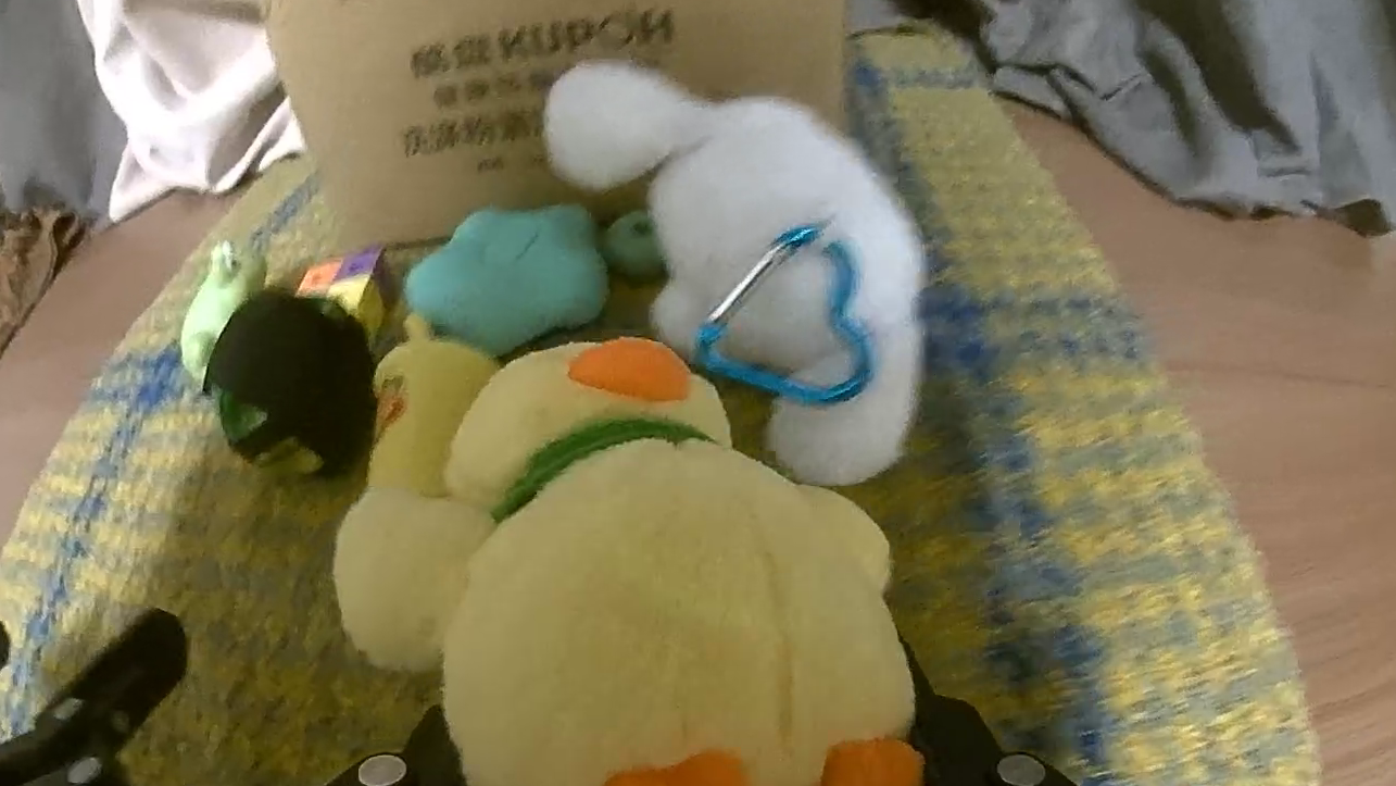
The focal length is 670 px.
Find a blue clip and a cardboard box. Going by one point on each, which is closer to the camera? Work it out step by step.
Blue clip: at (788, 242), depth ≈ 14.3 cm
Cardboard box: at (419, 41), depth ≈ 20.1 cm
Compare the depths: 14.3 < 20.1
Closer to the camera: blue clip
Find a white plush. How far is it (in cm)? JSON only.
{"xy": [745, 170], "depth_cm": 14.6}
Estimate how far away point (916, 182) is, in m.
0.284
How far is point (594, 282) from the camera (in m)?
0.223
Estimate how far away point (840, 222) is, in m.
0.145
